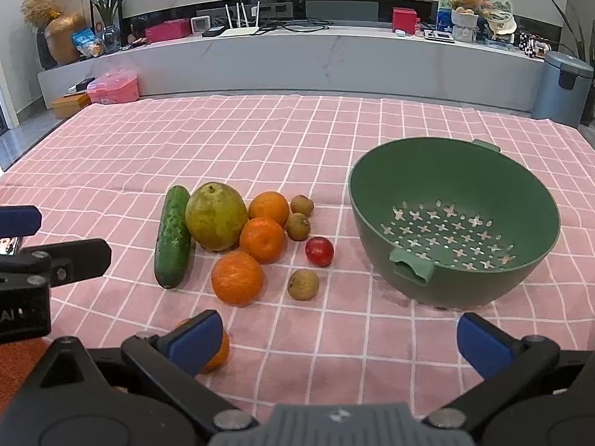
Is the small red fruit at (319, 250) or the green colander bowl at (444, 289) longer in real life?
Answer:
The green colander bowl
Vertically in the image, from the green colander bowl at (444, 289) to the big green-yellow pear-shaped fruit at (217, 216): up or down?
Answer:
Up
If the robot picked up the cucumber, would it need to carry it left or right to reach the green colander bowl at (444, 289)?
Answer:
Right
Toward the small red fruit at (319, 250): must the cucumber shift left or right in the frame?
Answer:
Right
Seen from the wrist camera, is moving the small red fruit at (319, 250) toward the big green-yellow pear-shaped fruit at (217, 216) a move to the right or to the left?
Answer:
Left
